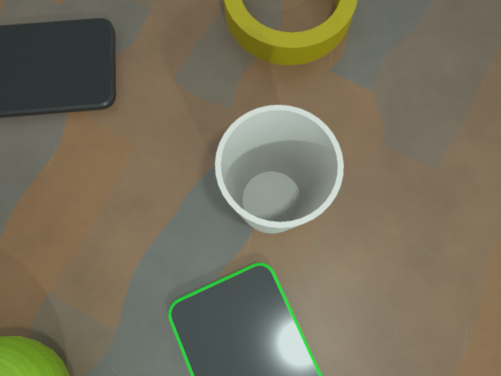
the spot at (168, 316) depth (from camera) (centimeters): 28.8
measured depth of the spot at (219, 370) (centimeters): 27.8
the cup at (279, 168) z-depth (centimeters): 30.8
